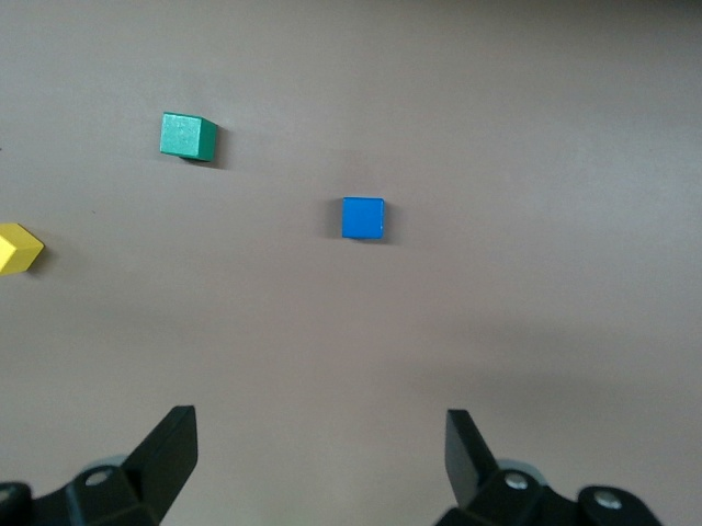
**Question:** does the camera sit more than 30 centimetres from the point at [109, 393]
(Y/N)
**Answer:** Y

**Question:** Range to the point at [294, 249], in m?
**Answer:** Roughly 0.579 metres from the viewpoint.

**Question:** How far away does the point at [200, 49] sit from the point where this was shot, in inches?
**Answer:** I'd estimate 21.6 inches.

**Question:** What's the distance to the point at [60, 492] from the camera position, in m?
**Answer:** Roughly 0.108 metres.

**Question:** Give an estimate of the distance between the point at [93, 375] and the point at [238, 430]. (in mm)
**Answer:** Looks like 225 millimetres.

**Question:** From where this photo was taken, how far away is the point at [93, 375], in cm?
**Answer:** Depth: 61.3 centimetres.

